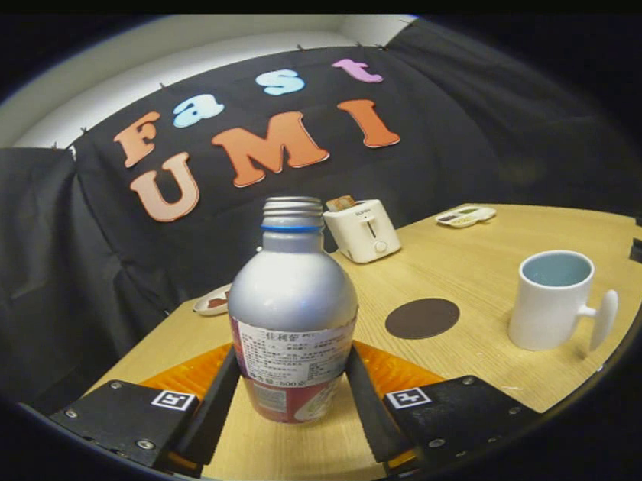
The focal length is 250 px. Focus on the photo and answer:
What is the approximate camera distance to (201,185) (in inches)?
33.91

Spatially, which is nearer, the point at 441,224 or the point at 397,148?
the point at 441,224

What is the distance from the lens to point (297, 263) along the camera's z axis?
10.4 cm

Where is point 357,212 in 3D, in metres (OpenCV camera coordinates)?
(0.086, -0.075, 0.582)

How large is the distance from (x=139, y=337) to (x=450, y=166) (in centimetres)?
156.1

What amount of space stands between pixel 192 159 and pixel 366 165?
665 mm

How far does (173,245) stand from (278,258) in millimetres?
988

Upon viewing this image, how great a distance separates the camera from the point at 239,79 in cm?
79.2

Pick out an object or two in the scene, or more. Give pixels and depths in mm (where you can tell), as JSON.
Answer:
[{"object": "bottle", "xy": [292, 317], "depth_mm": 93}, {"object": "cup", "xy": [552, 301]}, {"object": "counter", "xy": [477, 263], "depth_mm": 358}]

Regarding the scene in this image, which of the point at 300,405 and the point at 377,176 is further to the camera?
the point at 377,176

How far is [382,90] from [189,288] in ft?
4.190

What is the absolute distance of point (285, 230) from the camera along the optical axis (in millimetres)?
103

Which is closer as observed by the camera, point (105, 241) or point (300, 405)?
point (300, 405)

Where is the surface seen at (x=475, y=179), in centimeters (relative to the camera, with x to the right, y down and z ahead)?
(68.6, -31.6, 91.2)

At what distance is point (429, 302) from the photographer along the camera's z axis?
12.37 inches

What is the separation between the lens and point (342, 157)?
882mm

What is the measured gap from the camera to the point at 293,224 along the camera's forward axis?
103 mm

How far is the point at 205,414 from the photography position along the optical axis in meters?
0.061
